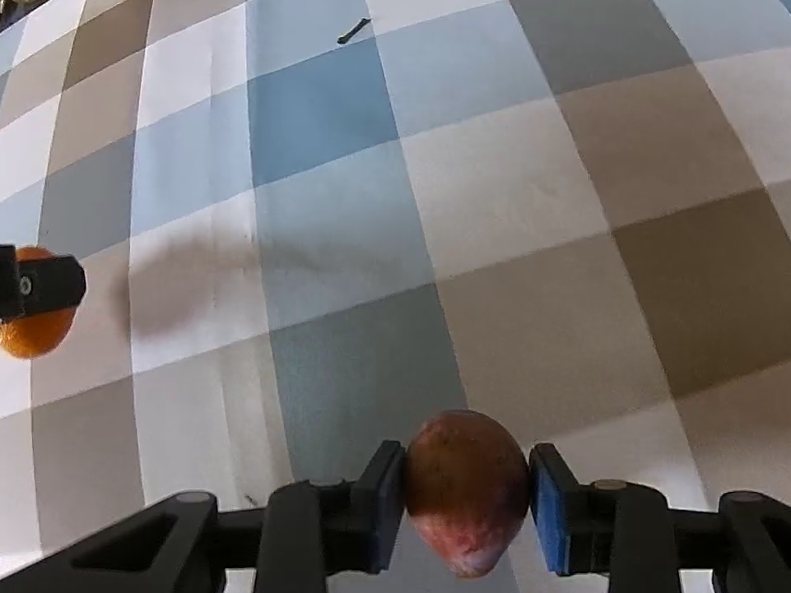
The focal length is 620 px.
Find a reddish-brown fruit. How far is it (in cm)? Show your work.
Position in the image: (466, 471)
Opposite edges: (416, 437), (515, 536)
Apparent size = √((515 − 416)² + (536 − 437)²) = 140 px
Actual size ≈ 3.1 cm
Distance from the camera = focal length × actual size / apparent size = 620 × 3.1 / 140 = 13.7 cm
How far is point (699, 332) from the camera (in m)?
0.195
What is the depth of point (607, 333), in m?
0.199
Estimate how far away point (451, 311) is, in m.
0.209
